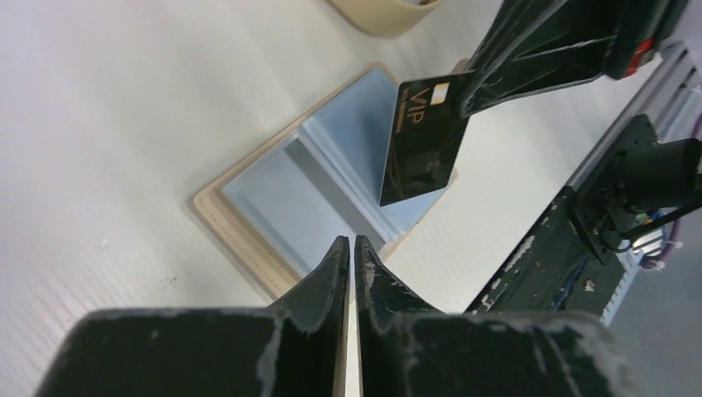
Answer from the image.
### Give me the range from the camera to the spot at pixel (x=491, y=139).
298 millimetres.

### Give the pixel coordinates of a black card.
(x=422, y=141)

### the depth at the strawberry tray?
I can't answer that: there isn't a strawberry tray in the photo.

